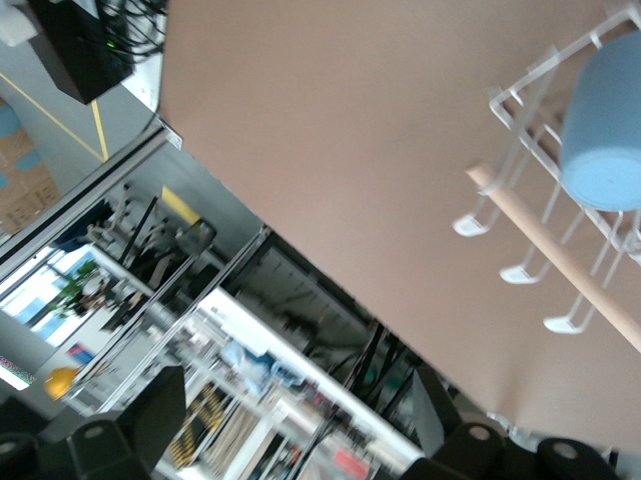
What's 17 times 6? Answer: 17 times 6 is 102.
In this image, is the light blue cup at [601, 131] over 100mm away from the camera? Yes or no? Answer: yes
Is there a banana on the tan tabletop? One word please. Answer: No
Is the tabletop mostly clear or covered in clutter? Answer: The tabletop is mostly clear.
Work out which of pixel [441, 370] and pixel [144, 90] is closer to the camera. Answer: pixel [144, 90]
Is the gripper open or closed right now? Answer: The gripper is open, with its two fingers spread well apart.
